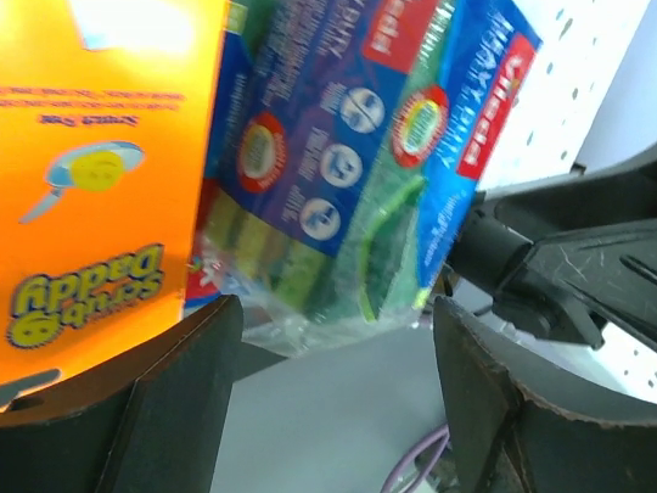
How far away along the pointing direction is the orange pack from the gripper fingertips?
1.6cm
Please report the left/right offset of the orange pack from the gripper.
Left: 4.8cm
